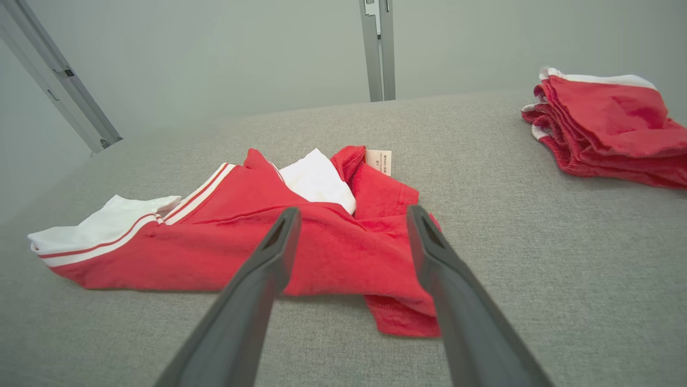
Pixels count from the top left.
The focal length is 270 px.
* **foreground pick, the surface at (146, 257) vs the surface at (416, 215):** surface at (416, 215)
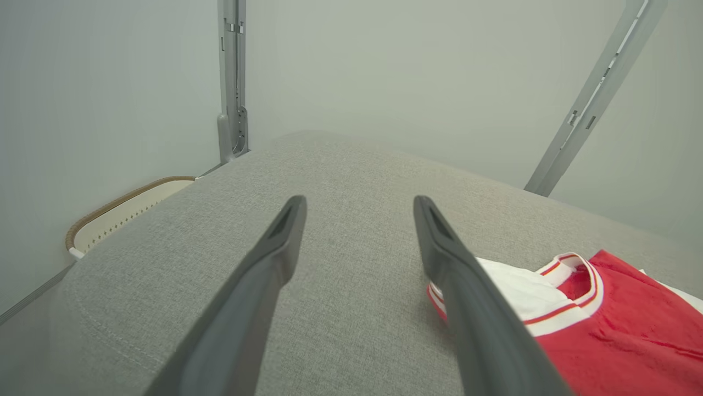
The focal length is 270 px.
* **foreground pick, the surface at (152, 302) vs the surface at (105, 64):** surface at (152, 302)
